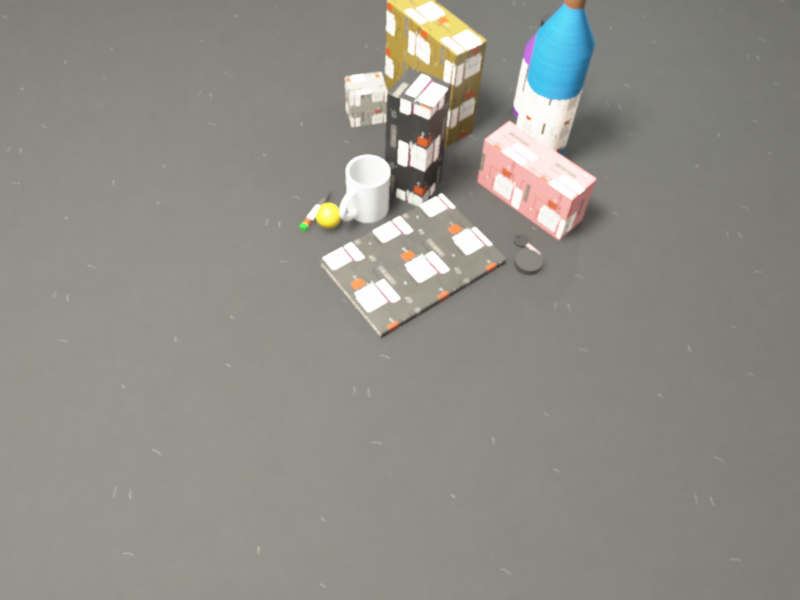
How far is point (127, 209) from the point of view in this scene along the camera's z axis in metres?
1.238

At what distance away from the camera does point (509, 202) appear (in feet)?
4.160

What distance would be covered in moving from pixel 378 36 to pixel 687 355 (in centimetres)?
84.3

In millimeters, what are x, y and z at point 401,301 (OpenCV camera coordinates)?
(2, 2, 1141)

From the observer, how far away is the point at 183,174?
1.284 m

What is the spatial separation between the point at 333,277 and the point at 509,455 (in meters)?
0.373

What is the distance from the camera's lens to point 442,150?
48.26 inches

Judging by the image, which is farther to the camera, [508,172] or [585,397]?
[508,172]

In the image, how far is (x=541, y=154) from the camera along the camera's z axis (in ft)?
3.946

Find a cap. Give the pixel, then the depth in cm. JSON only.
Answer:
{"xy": [528, 262], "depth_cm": 119.1}

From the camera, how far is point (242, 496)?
98.0 centimetres

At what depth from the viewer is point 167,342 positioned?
1.102 m

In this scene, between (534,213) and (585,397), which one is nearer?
(585,397)

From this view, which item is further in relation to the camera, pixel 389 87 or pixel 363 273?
pixel 389 87

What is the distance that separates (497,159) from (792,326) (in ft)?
1.674

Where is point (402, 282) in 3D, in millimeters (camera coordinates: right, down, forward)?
(4, -26, 1161)

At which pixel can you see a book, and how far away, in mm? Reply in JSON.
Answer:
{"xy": [411, 264], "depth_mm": 1180}

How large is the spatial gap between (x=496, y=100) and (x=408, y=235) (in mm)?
370

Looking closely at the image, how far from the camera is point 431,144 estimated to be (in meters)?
1.163
